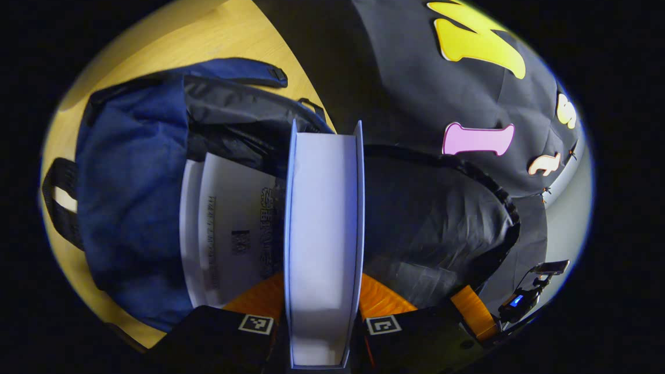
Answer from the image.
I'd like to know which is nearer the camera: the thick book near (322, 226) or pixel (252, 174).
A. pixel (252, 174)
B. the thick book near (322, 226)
B.
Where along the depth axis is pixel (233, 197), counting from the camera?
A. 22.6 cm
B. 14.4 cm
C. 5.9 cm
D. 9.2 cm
B.
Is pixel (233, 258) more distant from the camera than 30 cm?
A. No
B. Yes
A.
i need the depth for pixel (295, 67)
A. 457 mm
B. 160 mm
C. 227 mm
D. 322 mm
D.
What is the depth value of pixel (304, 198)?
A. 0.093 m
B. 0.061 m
A.
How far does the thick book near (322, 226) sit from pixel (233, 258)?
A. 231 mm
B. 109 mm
B.
